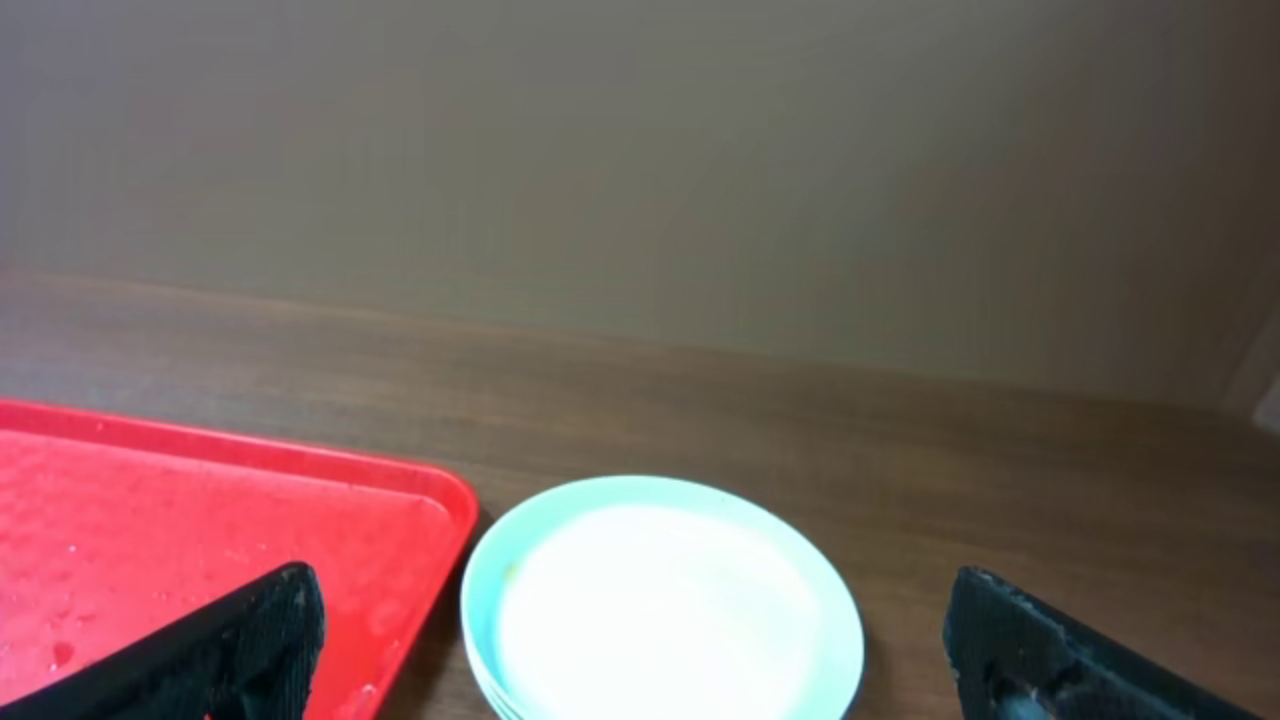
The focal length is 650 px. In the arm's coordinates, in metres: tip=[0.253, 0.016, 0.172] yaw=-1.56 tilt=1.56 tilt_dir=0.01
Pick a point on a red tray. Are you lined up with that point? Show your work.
Red tray: pixel (157, 511)
Spot straight below the gripper: below the image
Gap right in the image ≈ -0.249 m
Gap up in the image ≈ 0.211 m
Image right, in the arm's axes = (cos(yaw), sin(yaw)) = (cos(-1.56), sin(-1.56)) = (0.011, -1.000)
Image up, in the arm's axes = (-sin(yaw), cos(yaw)) = (1.000, 0.011)
Move = gap right × image right + gap up × image up = -0.249 × (0.011, -1.000) + 0.211 × (1.000, 0.011) = (0.208, 0.251) m
New position = tip + move = (0.253, 0.016) + (0.208, 0.251) = (0.461, 0.267) m
Distance to move = √(0.208² + 0.251²) = 0.326 m
Lined up (within 0.02 m)? 0.326 ≥ 0.02, so no
